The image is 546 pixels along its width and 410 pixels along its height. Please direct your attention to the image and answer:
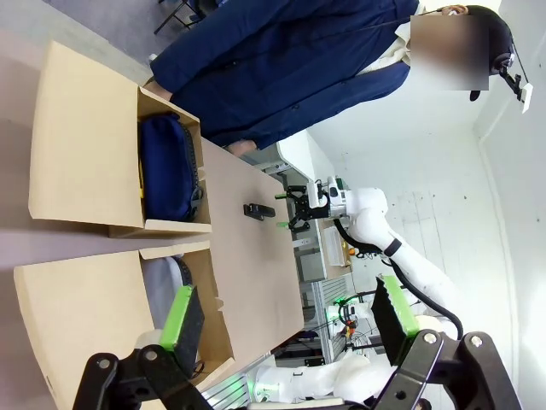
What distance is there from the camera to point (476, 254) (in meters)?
2.96

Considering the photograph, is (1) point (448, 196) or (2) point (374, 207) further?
(1) point (448, 196)

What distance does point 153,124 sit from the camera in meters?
0.52

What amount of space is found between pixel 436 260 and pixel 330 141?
6.045 ft

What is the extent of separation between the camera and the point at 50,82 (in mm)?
296

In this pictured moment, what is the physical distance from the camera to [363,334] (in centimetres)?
246.8

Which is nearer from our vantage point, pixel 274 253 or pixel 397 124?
pixel 274 253

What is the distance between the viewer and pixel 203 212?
1.983ft

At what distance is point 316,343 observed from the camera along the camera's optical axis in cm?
222.6

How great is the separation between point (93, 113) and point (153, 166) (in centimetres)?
16.2

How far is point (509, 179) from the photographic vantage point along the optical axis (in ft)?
8.64

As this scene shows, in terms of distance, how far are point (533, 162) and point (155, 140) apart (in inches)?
124.70

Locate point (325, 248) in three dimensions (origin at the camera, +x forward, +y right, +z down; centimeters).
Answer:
(194.0, 33.2, 25.1)

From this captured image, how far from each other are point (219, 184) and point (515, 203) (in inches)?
128.20

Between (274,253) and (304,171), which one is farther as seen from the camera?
(304,171)

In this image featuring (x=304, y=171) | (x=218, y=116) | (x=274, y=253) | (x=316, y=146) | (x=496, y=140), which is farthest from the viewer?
(x=496, y=140)

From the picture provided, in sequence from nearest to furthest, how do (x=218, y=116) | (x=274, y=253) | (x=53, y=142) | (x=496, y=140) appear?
(x=53, y=142) < (x=218, y=116) < (x=274, y=253) < (x=496, y=140)

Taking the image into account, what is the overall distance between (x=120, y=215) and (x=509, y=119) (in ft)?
11.20

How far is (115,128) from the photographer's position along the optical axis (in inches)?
15.86

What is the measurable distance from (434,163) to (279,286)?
9.959ft

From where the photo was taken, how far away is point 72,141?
0.33 metres

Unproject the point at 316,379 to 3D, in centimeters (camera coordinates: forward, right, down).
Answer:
(92.8, 14.4, 57.2)

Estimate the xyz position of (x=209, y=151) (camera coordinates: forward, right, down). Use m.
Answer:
(0.802, -0.170, -0.154)
